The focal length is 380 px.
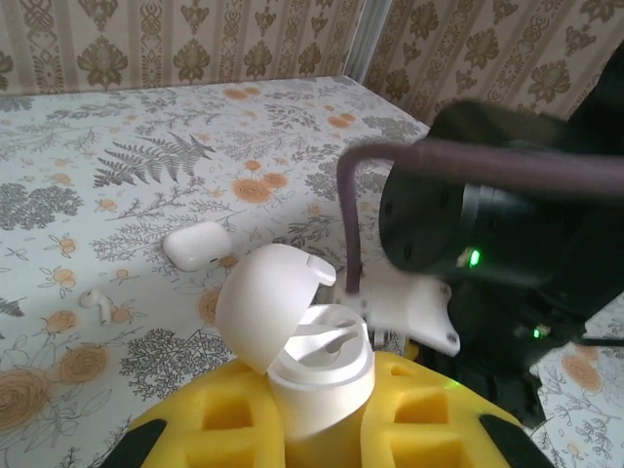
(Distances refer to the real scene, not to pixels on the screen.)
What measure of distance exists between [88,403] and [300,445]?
0.235 metres

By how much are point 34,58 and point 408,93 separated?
27.23 inches

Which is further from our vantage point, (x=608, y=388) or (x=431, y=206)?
(x=608, y=388)

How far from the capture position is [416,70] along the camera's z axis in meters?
0.829

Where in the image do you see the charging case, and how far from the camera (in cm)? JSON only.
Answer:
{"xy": [322, 380], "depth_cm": 6.5}

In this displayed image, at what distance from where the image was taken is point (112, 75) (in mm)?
561

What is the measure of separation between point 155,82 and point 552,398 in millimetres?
679

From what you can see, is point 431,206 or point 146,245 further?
point 146,245

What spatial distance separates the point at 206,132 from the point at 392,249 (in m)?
0.429

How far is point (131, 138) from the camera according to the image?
46.3cm

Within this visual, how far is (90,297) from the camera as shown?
0.287 meters

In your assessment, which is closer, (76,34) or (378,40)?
(76,34)

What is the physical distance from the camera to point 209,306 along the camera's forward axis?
31.8 cm

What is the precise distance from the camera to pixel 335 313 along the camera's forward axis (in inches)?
3.29

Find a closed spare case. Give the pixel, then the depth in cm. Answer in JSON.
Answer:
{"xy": [195, 246], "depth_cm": 33.9}

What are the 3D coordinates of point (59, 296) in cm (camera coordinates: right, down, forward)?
(-19.5, 4.8, 28.7)

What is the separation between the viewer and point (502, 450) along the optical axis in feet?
0.175

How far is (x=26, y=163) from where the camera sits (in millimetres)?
383

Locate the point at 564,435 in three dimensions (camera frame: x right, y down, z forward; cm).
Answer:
(21.2, 17.1, 32.0)
